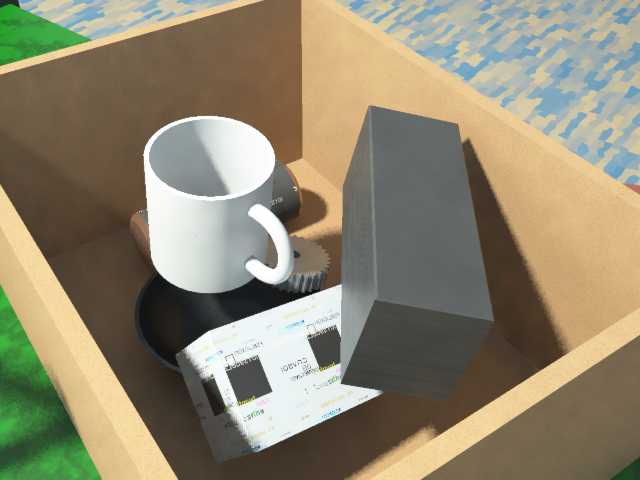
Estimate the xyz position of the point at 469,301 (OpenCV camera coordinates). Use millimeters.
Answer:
(74, 30, 374)

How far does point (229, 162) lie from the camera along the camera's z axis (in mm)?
524

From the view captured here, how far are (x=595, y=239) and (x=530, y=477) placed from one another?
0.149m

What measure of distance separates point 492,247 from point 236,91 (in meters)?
0.251

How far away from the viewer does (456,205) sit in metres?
0.428

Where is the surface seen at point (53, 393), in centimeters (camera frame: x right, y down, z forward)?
(-18.4, 10.6, 52.5)

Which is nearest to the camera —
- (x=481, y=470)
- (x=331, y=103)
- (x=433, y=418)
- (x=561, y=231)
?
(x=481, y=470)

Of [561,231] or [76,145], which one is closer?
[561,231]

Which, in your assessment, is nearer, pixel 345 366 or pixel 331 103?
pixel 345 366

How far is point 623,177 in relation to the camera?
1748mm

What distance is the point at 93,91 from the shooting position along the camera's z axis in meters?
0.557

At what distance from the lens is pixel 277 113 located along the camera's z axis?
0.673 meters

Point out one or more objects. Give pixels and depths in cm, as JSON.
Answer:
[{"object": "block", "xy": [410, 259], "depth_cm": 38.7}]

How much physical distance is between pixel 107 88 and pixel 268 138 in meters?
0.166

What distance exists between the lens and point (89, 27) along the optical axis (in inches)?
89.36

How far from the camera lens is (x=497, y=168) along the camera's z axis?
49.5 centimetres

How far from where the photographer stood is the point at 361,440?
49.6 cm

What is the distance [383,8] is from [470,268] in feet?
6.971
